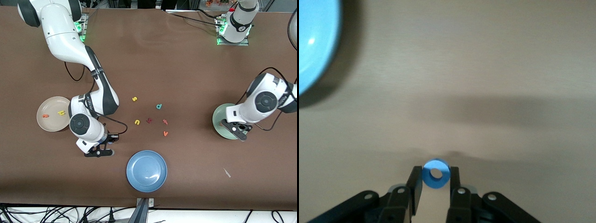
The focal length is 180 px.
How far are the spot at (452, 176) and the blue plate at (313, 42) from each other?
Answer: 18.7 centimetres.
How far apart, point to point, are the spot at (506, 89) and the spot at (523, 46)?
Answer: 4.3 centimetres.
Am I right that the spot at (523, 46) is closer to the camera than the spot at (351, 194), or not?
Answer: Yes.
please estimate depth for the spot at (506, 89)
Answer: 17.9 centimetres.
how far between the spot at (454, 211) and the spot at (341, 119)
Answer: 16.6 centimetres.
